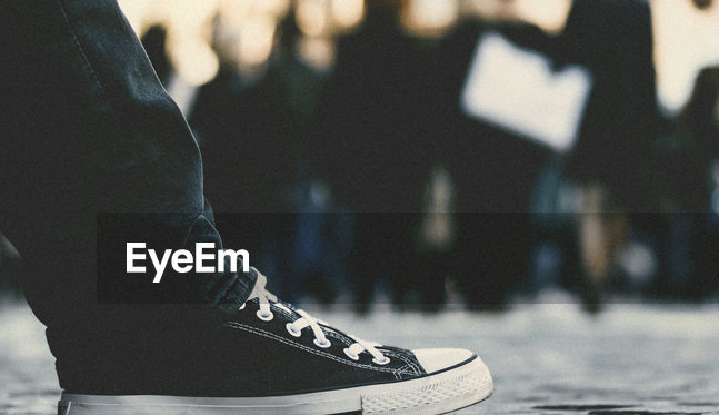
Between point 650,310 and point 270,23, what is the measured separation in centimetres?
331

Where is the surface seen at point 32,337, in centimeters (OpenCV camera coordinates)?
(-127, 50, 582)

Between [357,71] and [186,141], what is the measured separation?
22.9 ft

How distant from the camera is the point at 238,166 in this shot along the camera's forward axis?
9.31 metres

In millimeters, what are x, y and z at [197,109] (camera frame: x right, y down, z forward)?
(-1016, -612, 9443)

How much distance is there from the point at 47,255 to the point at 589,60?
21.9 ft

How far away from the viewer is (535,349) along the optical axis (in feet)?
16.2

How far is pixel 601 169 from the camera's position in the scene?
28.0 ft

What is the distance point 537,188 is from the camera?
28.6ft

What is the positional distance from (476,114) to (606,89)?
0.73m

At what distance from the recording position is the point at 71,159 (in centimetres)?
195

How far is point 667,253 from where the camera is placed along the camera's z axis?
10.5 m

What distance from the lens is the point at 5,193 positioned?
198 centimetres

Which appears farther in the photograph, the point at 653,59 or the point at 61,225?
the point at 653,59

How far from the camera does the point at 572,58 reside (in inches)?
332

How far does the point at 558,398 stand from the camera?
292 cm

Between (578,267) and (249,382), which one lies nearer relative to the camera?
(249,382)

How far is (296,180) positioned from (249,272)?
23.9ft

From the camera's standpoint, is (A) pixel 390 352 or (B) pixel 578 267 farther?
(B) pixel 578 267

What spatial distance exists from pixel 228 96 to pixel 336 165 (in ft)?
3.00

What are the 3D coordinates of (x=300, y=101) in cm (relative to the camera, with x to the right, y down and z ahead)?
(-37, -66, 943)
